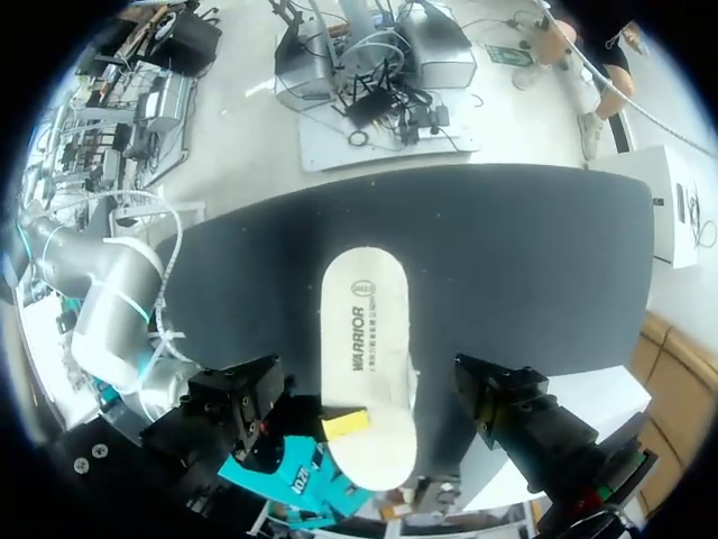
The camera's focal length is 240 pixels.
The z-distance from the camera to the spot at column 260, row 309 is 39.5cm.
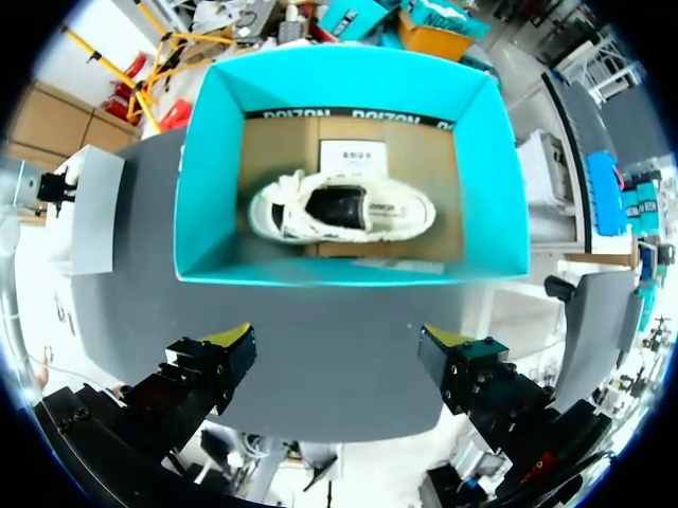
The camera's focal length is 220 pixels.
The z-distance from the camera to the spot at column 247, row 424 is 35.1cm.
